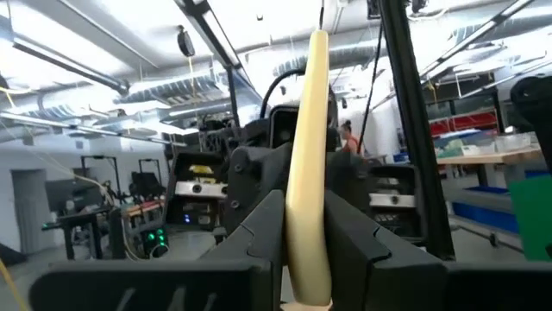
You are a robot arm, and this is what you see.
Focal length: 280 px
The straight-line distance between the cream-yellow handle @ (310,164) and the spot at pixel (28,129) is 20.3 ft.
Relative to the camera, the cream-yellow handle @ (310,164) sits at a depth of 0.3 ft.
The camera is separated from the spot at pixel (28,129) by 15.2 ft.
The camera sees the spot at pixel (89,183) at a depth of 13.4 ft.
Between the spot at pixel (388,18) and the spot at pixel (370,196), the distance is 1.4 ft.
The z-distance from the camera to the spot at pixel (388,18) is 1.7 ft.
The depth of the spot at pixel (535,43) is 16.9 ft.
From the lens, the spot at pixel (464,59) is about 17.5 ft away.
